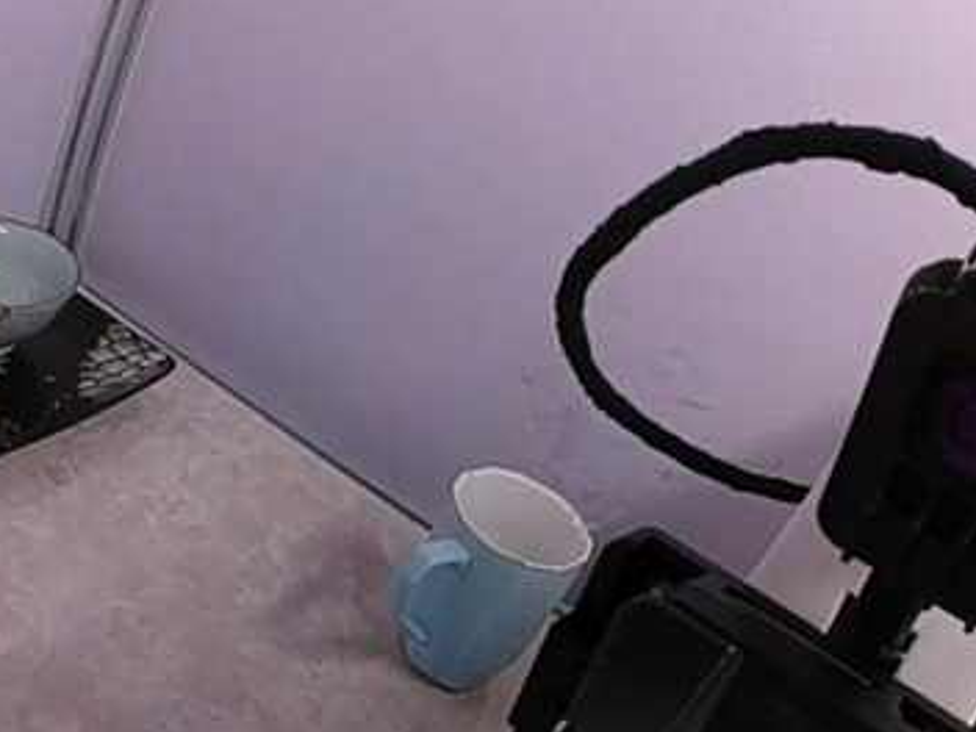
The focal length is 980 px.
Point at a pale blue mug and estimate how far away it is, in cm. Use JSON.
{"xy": [472, 594], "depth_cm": 50.6}
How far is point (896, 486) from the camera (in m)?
0.132
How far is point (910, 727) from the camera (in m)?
0.160
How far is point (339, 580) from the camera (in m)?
0.593
